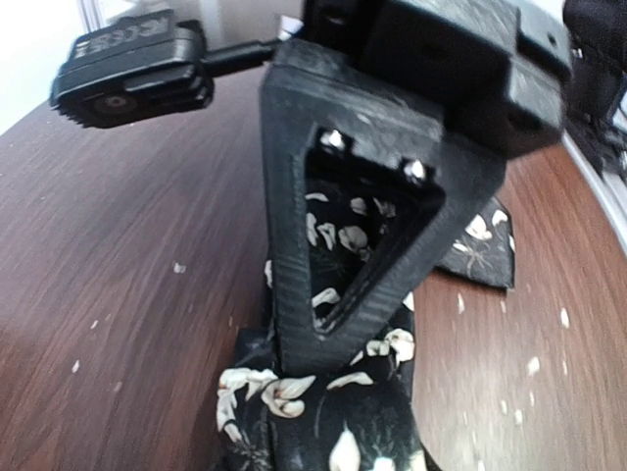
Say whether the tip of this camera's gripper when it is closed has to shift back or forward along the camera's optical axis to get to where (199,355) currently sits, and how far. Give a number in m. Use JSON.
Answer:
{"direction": "forward", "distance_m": 0.022}

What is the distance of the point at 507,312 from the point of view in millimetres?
124

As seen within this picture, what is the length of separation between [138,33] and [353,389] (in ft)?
0.360

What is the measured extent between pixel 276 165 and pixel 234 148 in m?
0.155

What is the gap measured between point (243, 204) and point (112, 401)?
11.6 cm

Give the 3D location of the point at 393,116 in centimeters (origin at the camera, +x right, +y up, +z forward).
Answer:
(1.7, 3.0, 7.2)

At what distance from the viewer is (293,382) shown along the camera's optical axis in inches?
3.06

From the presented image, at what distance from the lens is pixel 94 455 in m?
0.085

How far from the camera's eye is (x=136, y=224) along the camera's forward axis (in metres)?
0.166

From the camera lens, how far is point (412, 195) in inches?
3.39

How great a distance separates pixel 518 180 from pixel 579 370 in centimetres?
12.9

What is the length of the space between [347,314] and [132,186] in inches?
6.93

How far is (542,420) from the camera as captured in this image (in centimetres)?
9.2

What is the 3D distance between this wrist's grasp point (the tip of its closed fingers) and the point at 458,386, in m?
0.050

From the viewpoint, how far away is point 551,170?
0.647ft

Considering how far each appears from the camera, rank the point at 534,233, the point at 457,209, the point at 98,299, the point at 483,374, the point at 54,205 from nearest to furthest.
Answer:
the point at 457,209, the point at 483,374, the point at 98,299, the point at 534,233, the point at 54,205

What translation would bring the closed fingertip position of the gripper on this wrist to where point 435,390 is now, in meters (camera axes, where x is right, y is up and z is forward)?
(0.039, 0.002, 0.012)

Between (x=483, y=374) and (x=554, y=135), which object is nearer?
(x=554, y=135)

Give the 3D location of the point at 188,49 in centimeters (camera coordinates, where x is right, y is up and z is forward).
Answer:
(-3.7, 5.4, 7.5)

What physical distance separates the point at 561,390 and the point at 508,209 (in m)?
0.105

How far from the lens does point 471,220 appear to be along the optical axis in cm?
7.9

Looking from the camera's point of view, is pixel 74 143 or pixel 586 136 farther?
pixel 74 143

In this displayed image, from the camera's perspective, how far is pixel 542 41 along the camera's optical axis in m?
0.050

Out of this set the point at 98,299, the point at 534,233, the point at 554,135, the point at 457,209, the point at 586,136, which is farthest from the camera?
the point at 586,136

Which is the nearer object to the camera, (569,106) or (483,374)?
(483,374)

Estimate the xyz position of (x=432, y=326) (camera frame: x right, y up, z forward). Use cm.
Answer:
(4.4, -3.2, 12.3)

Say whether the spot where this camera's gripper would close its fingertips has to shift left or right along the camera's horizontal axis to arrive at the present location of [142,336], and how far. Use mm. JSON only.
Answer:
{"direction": "left", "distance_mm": 76}
